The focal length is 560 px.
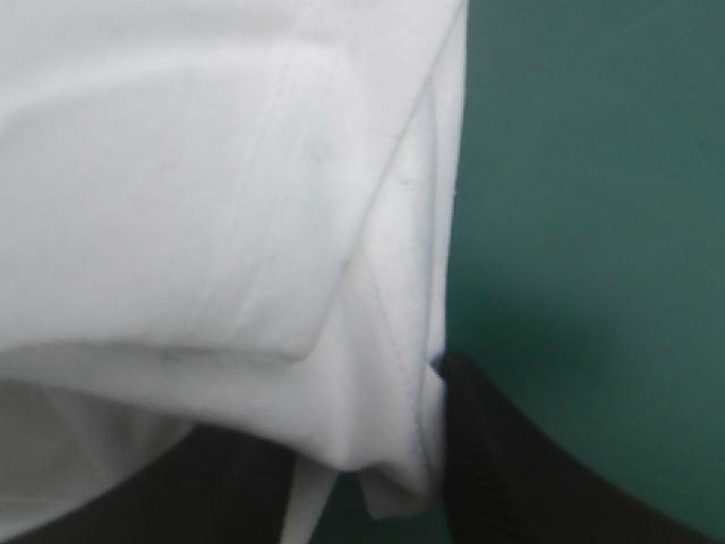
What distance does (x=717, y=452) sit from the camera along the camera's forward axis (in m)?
0.118

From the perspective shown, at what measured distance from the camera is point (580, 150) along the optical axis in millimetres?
109

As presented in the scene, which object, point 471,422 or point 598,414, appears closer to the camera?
point 471,422

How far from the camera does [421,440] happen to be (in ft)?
0.362

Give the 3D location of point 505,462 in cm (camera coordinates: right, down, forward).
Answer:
(2.0, 3.0, 7.8)

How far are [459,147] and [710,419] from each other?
77mm

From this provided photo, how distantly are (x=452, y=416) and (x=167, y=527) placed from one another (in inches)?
2.29

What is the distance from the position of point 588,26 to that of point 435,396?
76 mm

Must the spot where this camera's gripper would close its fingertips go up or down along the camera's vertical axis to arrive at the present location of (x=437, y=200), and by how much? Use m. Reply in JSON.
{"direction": "up", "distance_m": 0.041}

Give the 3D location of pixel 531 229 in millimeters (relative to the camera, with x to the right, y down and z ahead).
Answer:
(34, -3, 112)

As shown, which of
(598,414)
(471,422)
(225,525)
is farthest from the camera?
(598,414)

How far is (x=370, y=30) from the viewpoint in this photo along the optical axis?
0.107 metres

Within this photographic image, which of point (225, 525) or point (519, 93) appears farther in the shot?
point (519, 93)

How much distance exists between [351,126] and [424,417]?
0.193ft

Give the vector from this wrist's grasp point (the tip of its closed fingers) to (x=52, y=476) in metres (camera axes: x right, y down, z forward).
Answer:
(-0.069, 0.018, 0.001)

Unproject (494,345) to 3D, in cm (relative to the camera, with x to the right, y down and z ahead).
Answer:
(2.8, 2.1, 11.6)

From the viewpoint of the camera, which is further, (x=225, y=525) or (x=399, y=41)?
(x=399, y=41)

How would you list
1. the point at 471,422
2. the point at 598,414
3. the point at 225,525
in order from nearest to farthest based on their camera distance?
1. the point at 225,525
2. the point at 471,422
3. the point at 598,414

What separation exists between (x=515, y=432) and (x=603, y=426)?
0.042 m

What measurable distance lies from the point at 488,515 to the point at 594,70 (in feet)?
0.264

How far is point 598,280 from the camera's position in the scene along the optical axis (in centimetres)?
11.3

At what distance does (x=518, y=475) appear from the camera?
75 millimetres

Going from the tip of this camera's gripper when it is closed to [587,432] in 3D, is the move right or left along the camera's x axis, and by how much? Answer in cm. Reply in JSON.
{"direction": "right", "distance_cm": 4.6}

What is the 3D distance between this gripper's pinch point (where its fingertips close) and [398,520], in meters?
0.030

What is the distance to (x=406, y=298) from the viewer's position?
108 mm

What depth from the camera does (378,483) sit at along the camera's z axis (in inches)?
4.78

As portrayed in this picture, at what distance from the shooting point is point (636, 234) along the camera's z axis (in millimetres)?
111
